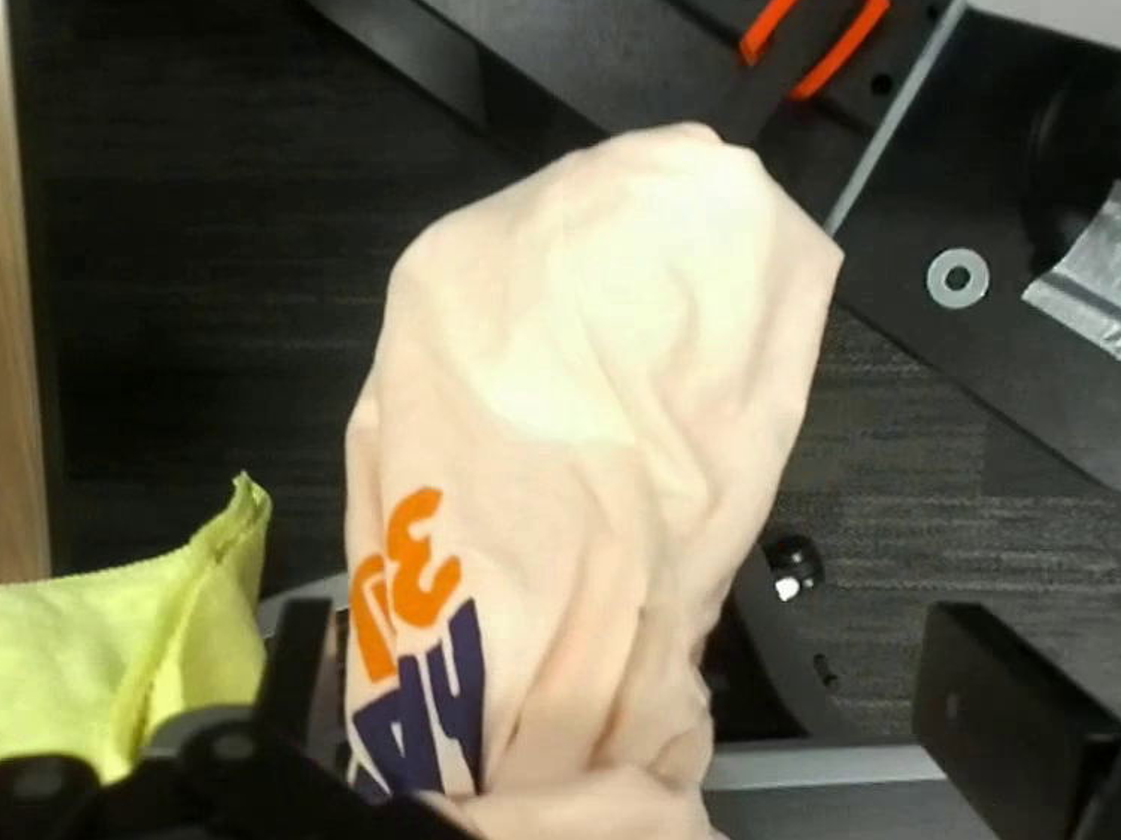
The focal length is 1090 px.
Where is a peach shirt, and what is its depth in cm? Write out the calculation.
Pixel: (567, 394)
Edges: (345, 465), (761, 528)
Apparent size = sqrt((761 - 345)^2 + (528 - 465)^2) = 421 px
Physical size ≈ 12.7 cm
Depth = focal length * physical size / apparent size = 1090 * 12.7 / 421 = 32.9 cm
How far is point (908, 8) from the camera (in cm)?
34.1
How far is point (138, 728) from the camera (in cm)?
27.5
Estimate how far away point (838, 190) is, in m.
0.361
